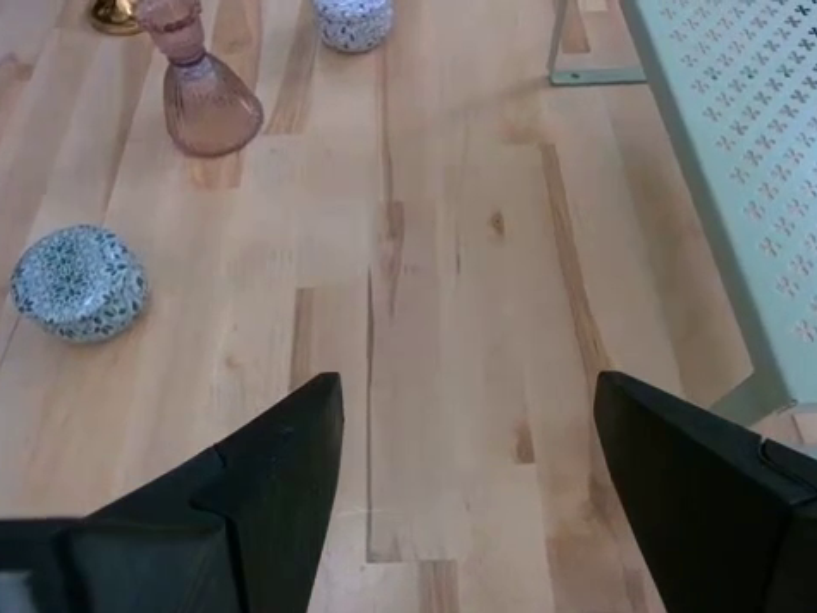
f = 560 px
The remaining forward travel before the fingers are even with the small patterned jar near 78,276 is 188mm.
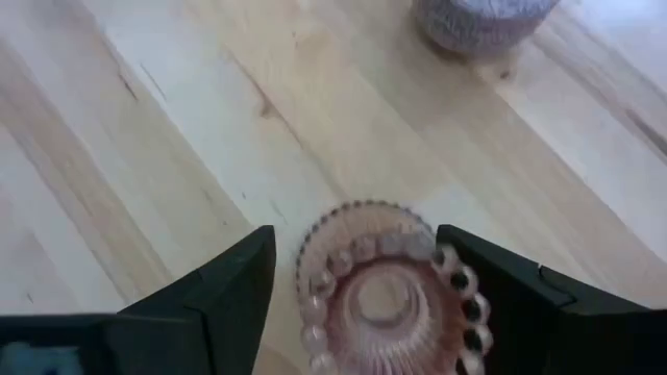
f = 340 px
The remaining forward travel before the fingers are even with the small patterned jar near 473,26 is 58mm.
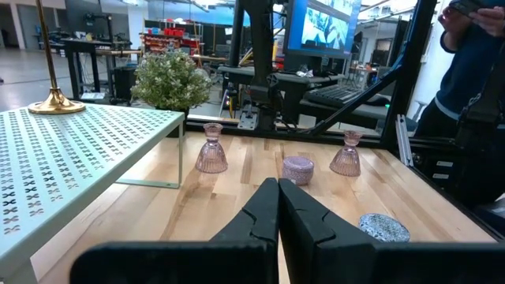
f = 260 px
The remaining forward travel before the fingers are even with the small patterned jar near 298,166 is 327mm.
